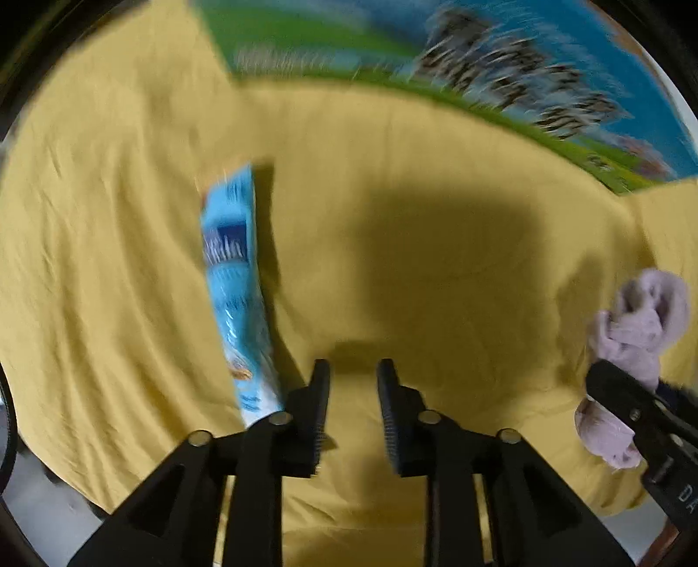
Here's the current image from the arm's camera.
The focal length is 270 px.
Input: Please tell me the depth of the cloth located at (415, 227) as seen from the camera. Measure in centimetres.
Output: 13.2cm
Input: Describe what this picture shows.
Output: A black two-fingered gripper is above a wrinkled yellow cloth with a slim blue packet, a bunched pale purple item and a colourful printed flat object at the top edge.
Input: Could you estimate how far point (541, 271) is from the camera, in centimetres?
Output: 13.7cm
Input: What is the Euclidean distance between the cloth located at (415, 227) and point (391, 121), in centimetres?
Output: 6.2cm
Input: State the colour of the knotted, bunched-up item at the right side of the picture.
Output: It is a pale pinkish purple.
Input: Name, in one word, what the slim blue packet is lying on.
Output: Cloth
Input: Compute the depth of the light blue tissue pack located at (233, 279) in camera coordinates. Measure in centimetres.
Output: 10.7cm
